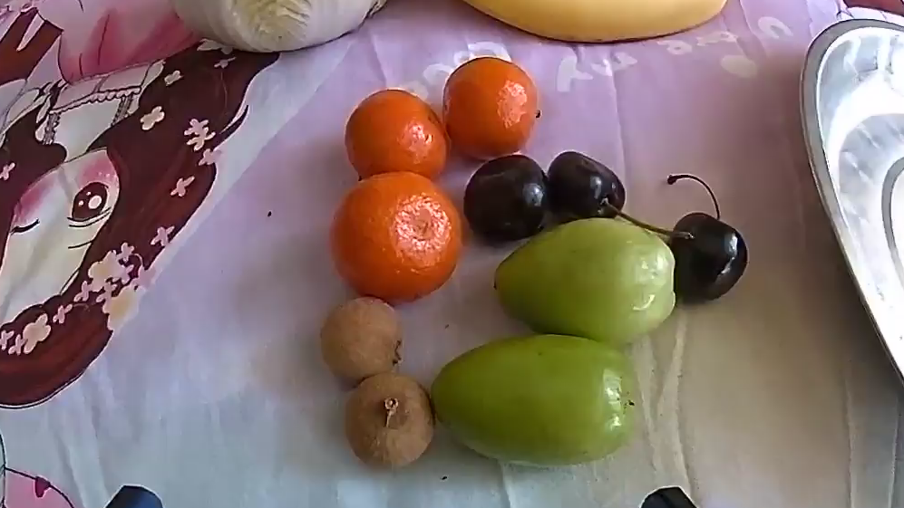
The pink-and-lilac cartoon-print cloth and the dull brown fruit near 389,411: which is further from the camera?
the pink-and-lilac cartoon-print cloth

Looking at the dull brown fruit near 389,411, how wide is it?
24 mm

